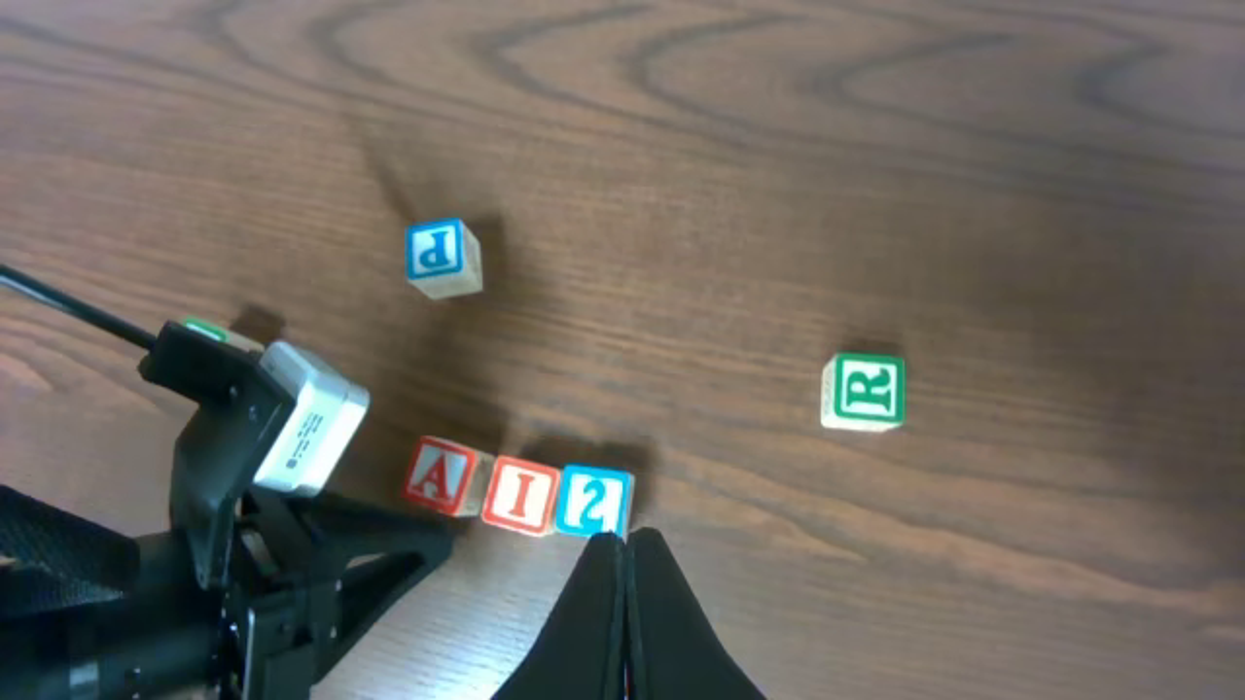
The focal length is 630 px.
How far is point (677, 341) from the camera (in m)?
0.321
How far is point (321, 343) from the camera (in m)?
0.345
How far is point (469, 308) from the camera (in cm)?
34.0
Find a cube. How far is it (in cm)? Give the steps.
Pixel: (442, 245)
Opposite edges: (440, 220), (446, 296)
Span in pixels = sqrt((446 - 440)^2 + (296 - 220)^2) = 76 px
Real span ≈ 3.9 cm
Depth = focal length * real span / span in pixels = 630 * 3.9 / 76 = 32.3 cm
